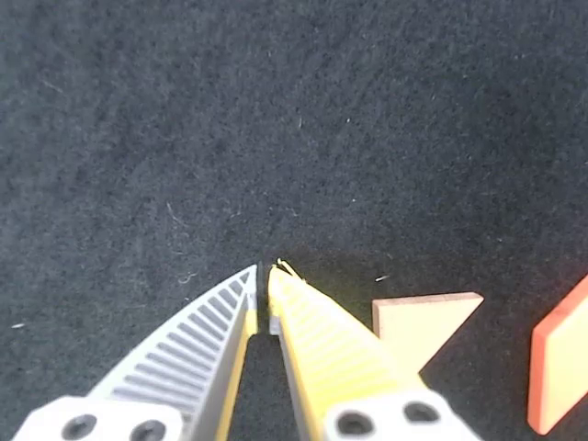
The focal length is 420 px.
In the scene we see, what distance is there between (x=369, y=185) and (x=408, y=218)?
0.055 feet

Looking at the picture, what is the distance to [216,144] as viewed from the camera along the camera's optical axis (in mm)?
127

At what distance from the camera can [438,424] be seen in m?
0.071

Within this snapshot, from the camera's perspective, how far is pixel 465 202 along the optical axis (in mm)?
135

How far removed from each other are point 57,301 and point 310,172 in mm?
87

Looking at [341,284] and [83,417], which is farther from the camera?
[341,284]

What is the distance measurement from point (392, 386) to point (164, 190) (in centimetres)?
8.4

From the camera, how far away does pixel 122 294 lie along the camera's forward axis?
5.10 inches

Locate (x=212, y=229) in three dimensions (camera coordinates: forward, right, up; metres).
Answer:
(0.129, -0.022, -0.004)

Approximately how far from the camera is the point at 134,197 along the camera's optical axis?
0.415ft

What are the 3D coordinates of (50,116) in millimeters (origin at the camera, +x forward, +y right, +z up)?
(122, -68, 29)

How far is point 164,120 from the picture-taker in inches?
4.91

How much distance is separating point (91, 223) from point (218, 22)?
0.232 ft

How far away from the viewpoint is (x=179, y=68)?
12.3cm

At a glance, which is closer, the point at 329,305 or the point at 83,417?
the point at 83,417

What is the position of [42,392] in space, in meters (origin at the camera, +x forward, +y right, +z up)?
(0.131, -0.076, -0.056)

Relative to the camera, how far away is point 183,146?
12.6 centimetres

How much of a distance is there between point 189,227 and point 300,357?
0.056m

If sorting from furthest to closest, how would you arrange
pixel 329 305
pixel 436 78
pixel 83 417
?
pixel 436 78 > pixel 329 305 > pixel 83 417

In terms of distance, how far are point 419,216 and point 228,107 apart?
0.227 ft

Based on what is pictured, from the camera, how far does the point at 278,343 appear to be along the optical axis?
0.134m

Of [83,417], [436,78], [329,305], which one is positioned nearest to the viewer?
[83,417]
